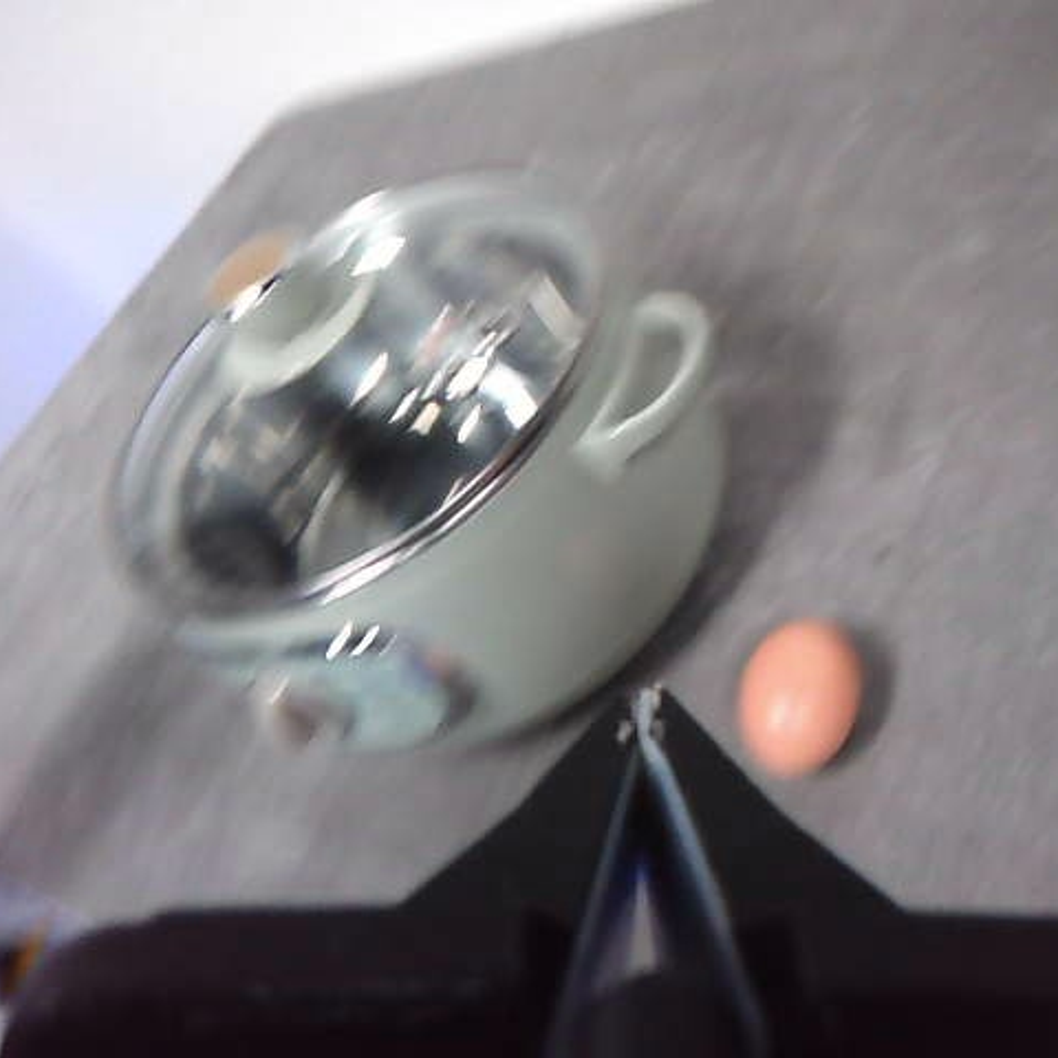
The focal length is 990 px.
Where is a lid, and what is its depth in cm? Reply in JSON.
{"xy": [340, 417], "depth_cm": 52.3}
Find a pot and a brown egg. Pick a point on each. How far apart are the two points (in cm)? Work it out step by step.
Pot: pixel (422, 479), depth ≈ 54.1 cm
Brown egg: pixel (799, 688), depth ≈ 35.9 cm
Difference in the image plane ≈ 19.6 cm
Depth difference = 54.1 - 35.9 = 18.2 cm
Straight-line distance = sqrt(difference in the image plane^2 + depth difference^2) = sqrt(19.6^2 + 18.2^2) = 26.7 cm
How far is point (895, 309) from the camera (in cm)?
49.2
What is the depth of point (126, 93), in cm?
104.7
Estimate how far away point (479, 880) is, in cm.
8.2
